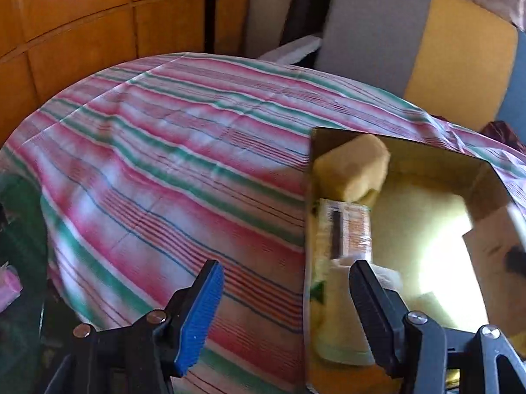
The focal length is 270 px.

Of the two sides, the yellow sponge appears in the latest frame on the right.
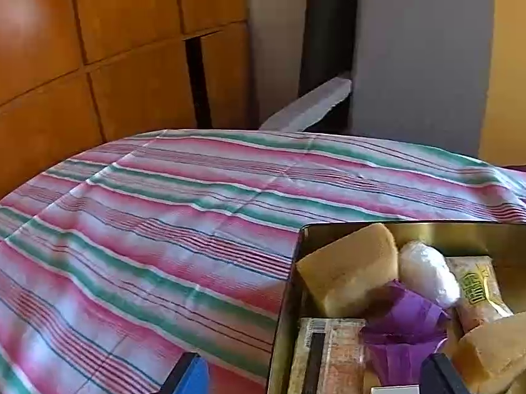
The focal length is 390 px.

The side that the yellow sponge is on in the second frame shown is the right.
